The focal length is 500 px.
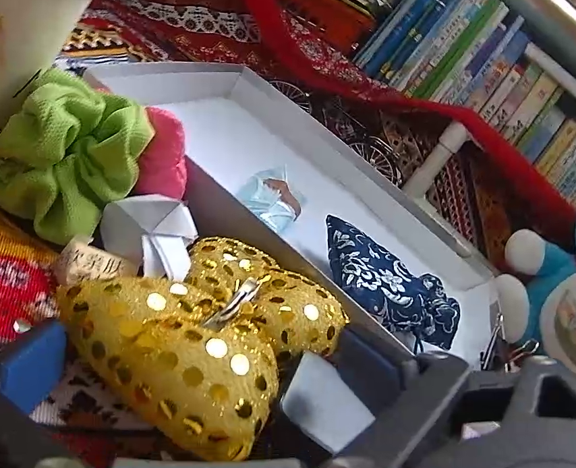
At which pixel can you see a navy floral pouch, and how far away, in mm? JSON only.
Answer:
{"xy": [383, 282], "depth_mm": 271}

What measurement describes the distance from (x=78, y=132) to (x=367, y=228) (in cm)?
26.5

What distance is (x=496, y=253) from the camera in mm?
551

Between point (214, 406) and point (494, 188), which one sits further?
point (494, 188)

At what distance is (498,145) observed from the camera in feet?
1.628

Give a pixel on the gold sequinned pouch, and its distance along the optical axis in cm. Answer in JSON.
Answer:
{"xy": [201, 349], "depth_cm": 14.4}

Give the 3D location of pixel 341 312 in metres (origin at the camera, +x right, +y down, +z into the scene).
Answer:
(0.023, 0.033, 0.208)

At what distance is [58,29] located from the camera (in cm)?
18.1

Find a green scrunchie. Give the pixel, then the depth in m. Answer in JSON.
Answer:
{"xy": [65, 160], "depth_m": 0.186}

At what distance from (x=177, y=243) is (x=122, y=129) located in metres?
0.050

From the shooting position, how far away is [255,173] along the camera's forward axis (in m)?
0.342

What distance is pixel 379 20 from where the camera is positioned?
52.6 cm

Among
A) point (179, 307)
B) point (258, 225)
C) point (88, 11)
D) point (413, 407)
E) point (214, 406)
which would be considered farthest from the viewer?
point (88, 11)

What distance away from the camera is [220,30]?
1.792 feet

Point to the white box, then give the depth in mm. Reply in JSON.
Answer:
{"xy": [228, 79], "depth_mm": 430}

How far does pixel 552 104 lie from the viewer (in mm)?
524

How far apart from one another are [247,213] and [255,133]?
0.650 feet

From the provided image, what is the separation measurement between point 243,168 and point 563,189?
0.412m

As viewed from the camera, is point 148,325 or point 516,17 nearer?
point 148,325

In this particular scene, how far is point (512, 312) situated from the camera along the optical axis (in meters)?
0.408

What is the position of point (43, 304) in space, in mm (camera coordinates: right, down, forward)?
(-87, 26, 164)
